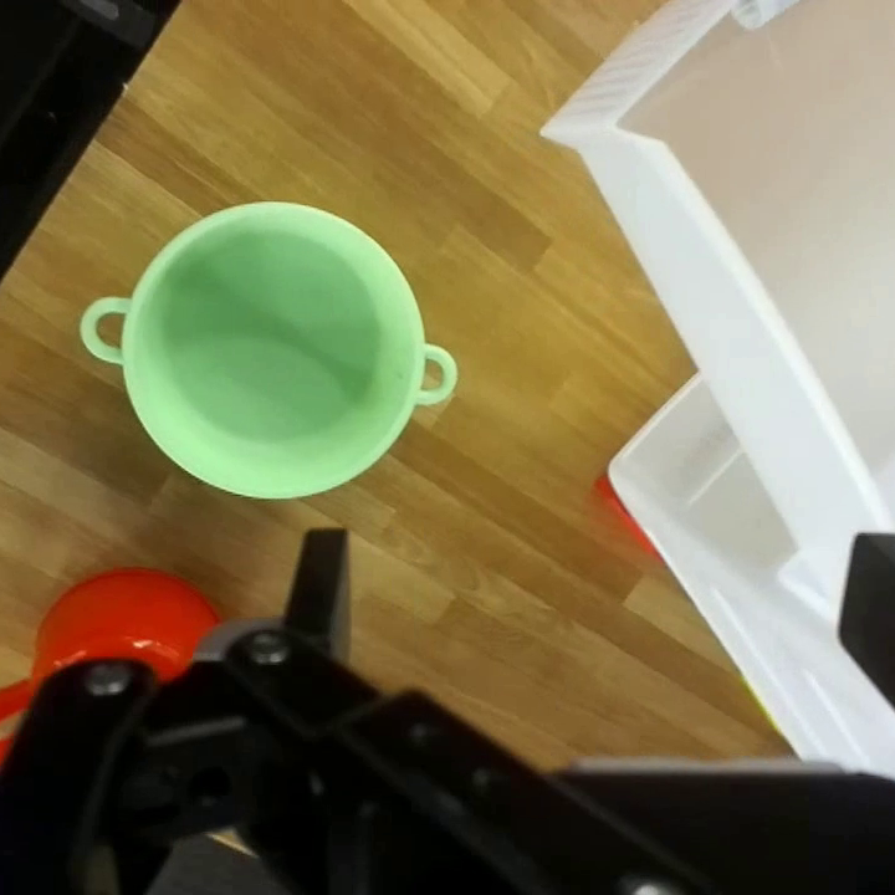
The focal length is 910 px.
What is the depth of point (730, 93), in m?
0.310
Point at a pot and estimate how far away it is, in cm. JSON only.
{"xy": [270, 354], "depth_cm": 52.2}
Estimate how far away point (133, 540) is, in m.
0.550
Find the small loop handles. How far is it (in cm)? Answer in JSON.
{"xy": [450, 373], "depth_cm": 51.5}
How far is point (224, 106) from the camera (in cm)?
48.4
